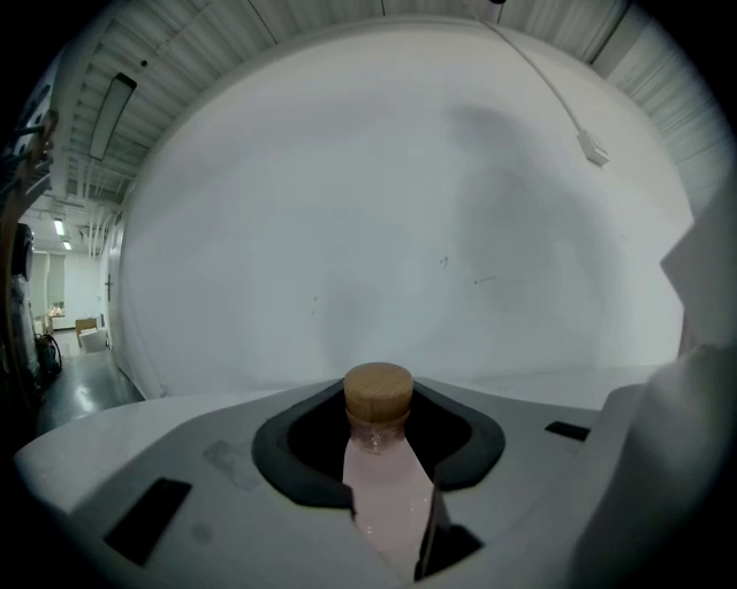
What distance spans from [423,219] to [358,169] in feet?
0.539

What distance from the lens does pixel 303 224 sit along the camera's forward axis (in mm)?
322

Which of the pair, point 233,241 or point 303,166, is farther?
point 233,241

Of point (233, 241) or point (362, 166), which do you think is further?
point (233, 241)

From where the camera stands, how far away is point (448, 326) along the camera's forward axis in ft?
0.925

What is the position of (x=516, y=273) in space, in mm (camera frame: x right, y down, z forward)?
(260, -38, 258)

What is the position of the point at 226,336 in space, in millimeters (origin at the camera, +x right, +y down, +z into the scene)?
(-373, 109, 365)

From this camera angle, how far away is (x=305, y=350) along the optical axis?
1.074 ft

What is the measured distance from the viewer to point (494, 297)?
0.267 metres

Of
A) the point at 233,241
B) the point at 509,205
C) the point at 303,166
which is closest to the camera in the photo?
the point at 509,205

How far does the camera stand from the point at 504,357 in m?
0.264

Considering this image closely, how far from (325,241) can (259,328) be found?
0.242 metres

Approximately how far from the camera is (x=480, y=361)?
27.2 centimetres

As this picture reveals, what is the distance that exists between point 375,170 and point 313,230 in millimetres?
169

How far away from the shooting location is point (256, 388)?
355 mm

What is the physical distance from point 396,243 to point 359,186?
13.5 cm

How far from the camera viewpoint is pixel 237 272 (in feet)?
1.158
